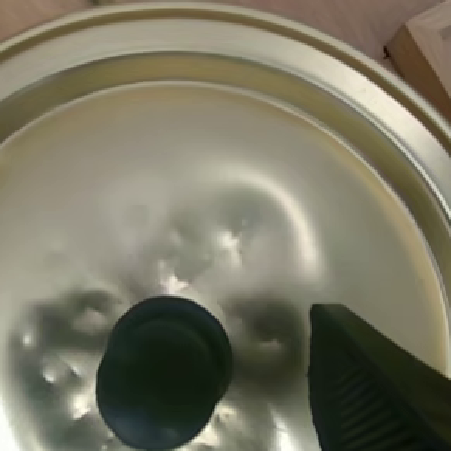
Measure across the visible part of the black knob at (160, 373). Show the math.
Physical span: about 2.5 cm
Edge pixels: (106, 346), (218, 402)
Span in the image = sqrt((218 - 106)^2 + (402 - 346)^2) = 125 px
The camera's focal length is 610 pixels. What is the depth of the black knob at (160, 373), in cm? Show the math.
Distance from the camera = focal length * physical span / span in the image = 610 * 2.5 / 125 = 12.2 cm
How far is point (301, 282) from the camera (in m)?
0.141
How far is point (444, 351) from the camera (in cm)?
14.2
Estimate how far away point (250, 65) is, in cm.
15.1
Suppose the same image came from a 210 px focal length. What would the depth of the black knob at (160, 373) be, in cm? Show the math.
Distance from the camera = focal length * physical span / span in the image = 210 * 2.5 / 125 = 4.2 cm
